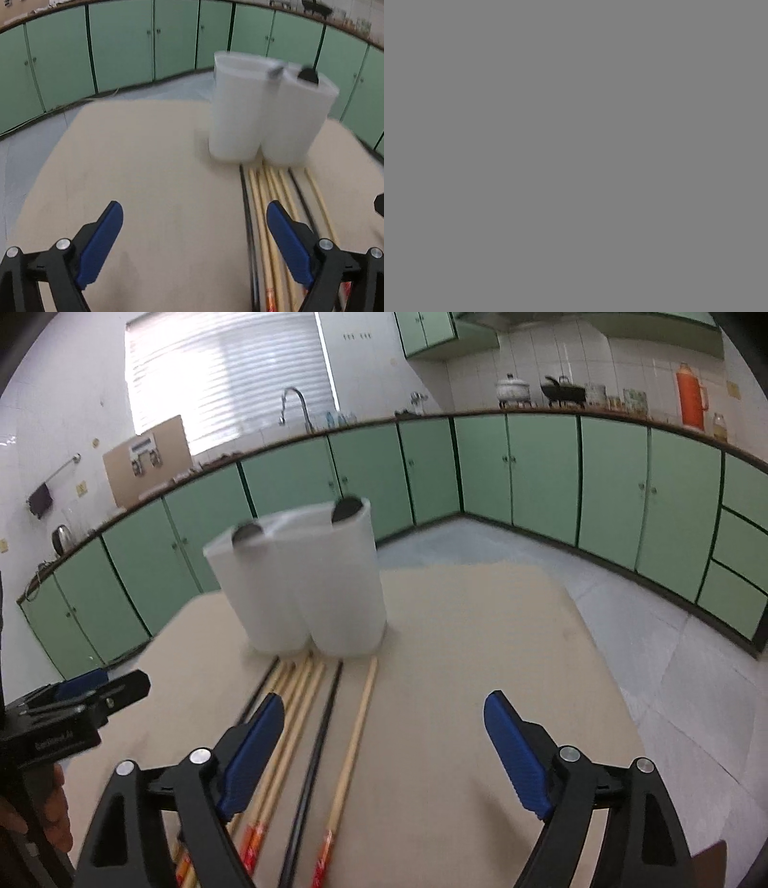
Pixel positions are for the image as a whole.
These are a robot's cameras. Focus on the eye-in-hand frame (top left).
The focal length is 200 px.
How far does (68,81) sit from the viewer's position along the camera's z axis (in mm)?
1130

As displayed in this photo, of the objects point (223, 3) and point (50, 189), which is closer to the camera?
point (50, 189)

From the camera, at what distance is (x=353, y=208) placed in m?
0.198

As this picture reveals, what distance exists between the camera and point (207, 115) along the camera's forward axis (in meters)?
0.333

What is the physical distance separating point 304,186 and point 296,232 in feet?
0.584

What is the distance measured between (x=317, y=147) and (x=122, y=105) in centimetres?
35.3

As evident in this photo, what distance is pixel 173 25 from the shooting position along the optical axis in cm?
132.7

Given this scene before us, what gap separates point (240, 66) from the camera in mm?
220

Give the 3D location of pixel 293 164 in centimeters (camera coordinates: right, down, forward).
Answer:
(14.0, 1.1, 25.1)

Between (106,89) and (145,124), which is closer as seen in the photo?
(145,124)

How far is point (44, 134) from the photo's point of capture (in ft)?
3.422

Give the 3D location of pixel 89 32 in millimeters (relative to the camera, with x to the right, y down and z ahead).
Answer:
(-677, -805, 1009)

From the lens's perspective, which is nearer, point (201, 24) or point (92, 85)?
point (92, 85)

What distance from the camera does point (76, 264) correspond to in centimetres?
6.2

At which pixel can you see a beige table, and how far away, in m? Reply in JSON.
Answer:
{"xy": [145, 165], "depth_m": 0.243}

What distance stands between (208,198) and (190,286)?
97 millimetres

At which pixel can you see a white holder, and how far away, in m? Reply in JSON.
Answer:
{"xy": [262, 119], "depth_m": 0.204}

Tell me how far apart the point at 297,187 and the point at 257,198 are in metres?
0.062

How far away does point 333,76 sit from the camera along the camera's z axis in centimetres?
112.0
